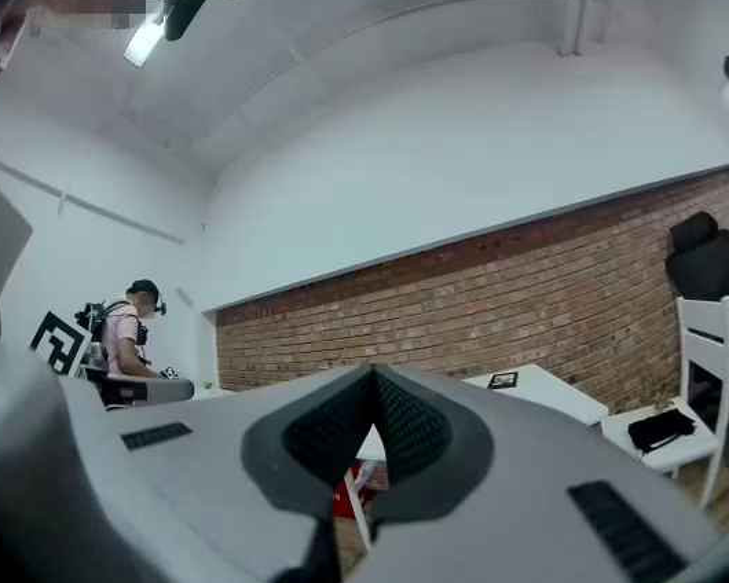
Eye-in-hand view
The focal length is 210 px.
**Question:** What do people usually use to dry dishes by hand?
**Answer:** A dish towel

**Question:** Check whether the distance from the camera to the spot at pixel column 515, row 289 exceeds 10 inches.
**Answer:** Yep

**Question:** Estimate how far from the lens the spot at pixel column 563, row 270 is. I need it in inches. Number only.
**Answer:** 29.9

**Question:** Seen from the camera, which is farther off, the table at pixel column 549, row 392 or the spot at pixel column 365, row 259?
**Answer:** spot at pixel column 365, row 259

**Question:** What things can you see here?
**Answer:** Gripper, person, brick wall, white table, white chair, black cloth, printed markers, ceiling light

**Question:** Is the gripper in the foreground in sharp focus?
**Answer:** No, it looks a bit blurry

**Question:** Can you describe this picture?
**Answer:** A wide, tilted view past a grey gripper shows a room with white and brick walls, a white table and chair, and a person in a cap standing on the left.

